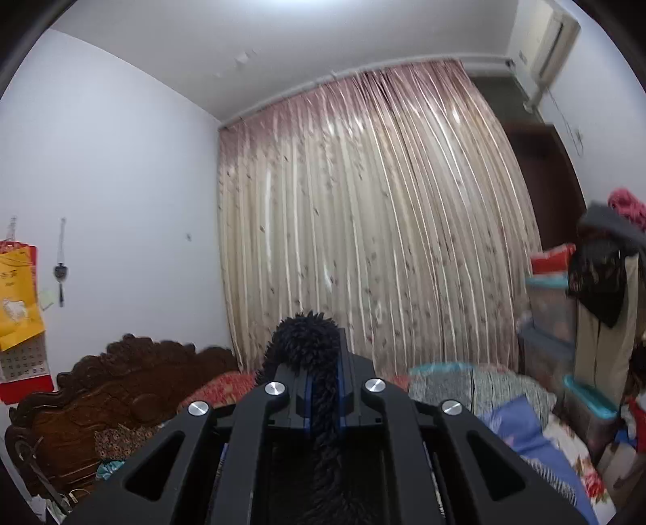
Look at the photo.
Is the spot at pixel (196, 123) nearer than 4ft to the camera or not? nope
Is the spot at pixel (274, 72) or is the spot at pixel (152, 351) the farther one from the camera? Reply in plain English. Of the spot at pixel (274, 72) and the spot at pixel (152, 351), the one with the larger depth is the spot at pixel (274, 72).
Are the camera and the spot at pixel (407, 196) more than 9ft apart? nope
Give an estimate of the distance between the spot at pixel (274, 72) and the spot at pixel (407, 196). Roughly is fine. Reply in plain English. The spot at pixel (407, 196) lies at a distance from the spot at pixel (274, 72) of about 5ft.
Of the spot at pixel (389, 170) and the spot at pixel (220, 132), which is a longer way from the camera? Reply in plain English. Between the spot at pixel (389, 170) and the spot at pixel (220, 132), the one lying at greater depth is the spot at pixel (220, 132).
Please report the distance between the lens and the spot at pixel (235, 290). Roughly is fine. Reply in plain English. The photo places the spot at pixel (235, 290) at a depth of 6ft.
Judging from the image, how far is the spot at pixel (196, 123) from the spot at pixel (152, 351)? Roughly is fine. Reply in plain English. From the spot at pixel (196, 123) to the spot at pixel (152, 351) it is 6ft.
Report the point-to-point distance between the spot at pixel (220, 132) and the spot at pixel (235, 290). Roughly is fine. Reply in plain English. Between the spot at pixel (220, 132) and the spot at pixel (235, 290), the distance is 5ft.
